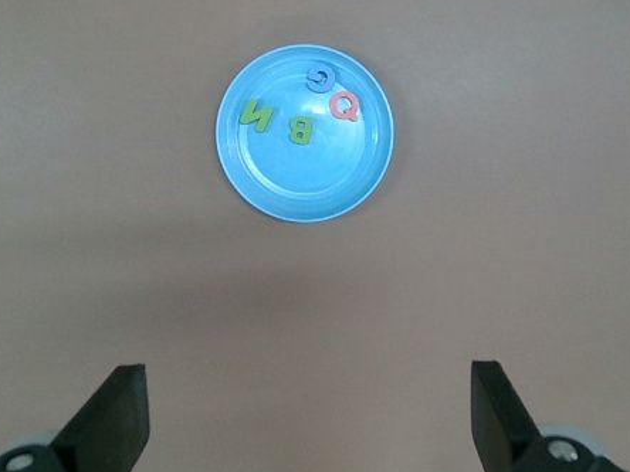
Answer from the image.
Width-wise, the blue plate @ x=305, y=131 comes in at 0.197 m.
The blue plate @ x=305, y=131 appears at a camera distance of 0.632 m.
